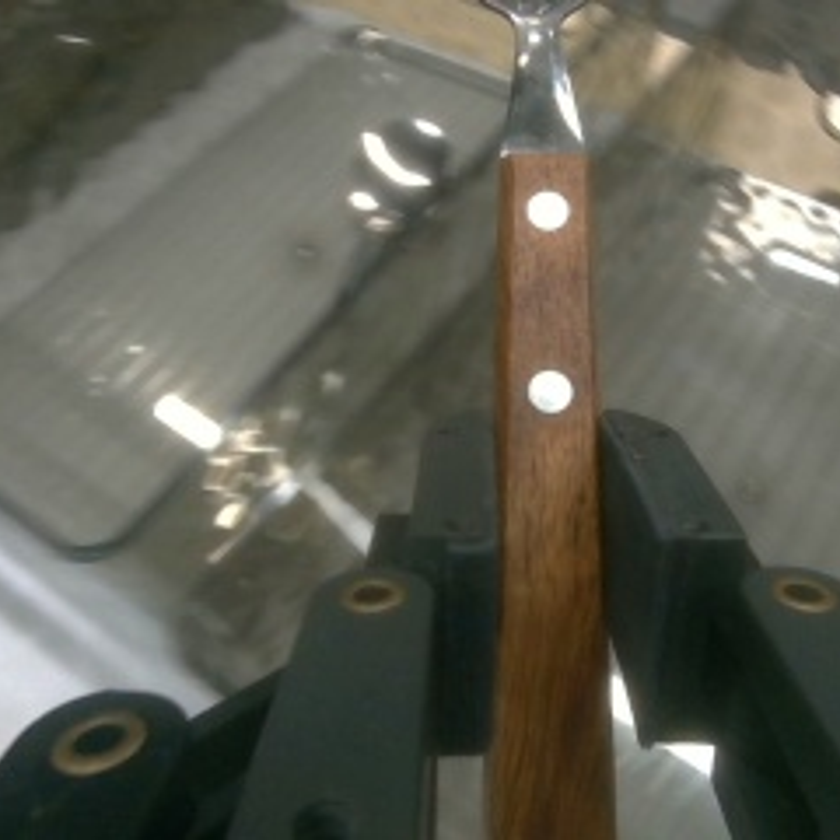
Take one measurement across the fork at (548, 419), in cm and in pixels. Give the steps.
Physical size ≈ 1.2 cm
Edges: (495, 420), (600, 419)
Size in pixels = √((600 − 495)² + (420 − 419)²) = 105 px
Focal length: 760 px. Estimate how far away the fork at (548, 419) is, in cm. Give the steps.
Depth = focal length × physical size ÷ size in pixels = 760 × 1.2 ÷ 105 = 8.7 cm
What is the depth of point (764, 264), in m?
0.275
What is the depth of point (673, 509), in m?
0.072
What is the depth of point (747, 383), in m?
0.250
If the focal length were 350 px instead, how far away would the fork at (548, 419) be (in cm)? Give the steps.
Depth = focal length × physical size ÷ size in pixels = 350 × 1.2 ÷ 105 = 4.0 cm
